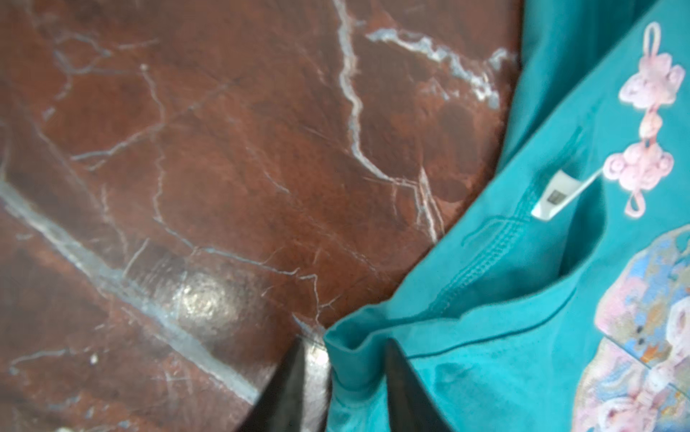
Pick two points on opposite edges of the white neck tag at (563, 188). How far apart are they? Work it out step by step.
Actual span ≈ 1.1 cm
Edges: (552, 177), (573, 199)
Span in pixels = √((573 - 552)² + (199 - 177)²) = 30 px
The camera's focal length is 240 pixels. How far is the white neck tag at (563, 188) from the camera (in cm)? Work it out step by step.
Depth = focal length × actual span / span in pixels = 240 × 1.1 / 30 = 8.8 cm
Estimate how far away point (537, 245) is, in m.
0.100
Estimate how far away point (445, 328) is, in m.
0.098
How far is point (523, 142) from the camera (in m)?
0.093
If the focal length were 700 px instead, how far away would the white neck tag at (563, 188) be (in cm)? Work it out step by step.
Depth = focal length × actual span / span in pixels = 700 × 1.1 / 30 = 25.7 cm
